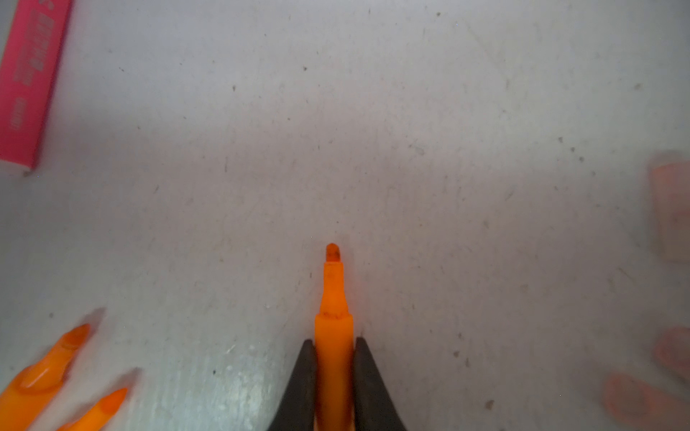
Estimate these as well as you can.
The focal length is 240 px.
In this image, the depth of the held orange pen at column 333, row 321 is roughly 9 cm.
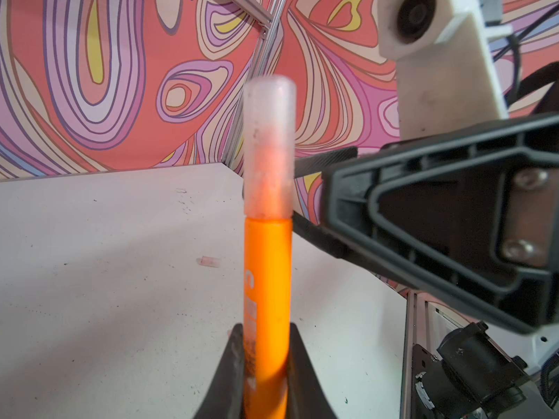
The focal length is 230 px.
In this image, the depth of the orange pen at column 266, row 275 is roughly 7 cm.
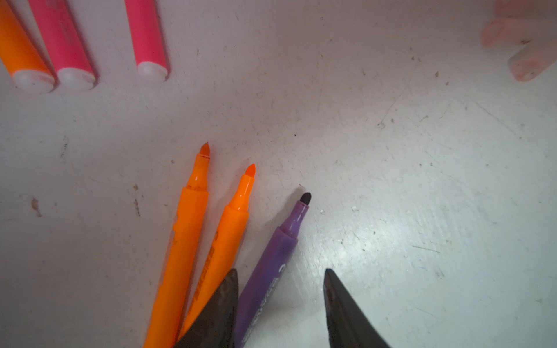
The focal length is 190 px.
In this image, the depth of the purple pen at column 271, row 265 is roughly 11 cm.
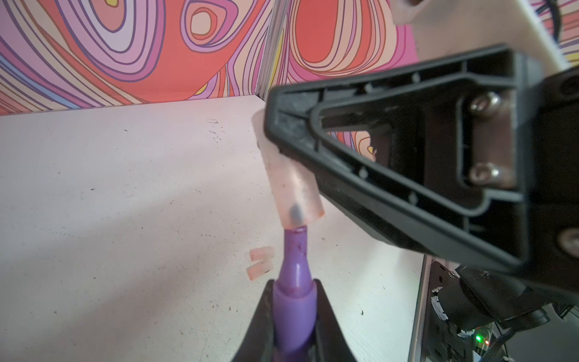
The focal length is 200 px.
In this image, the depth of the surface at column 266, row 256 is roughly 32 cm.
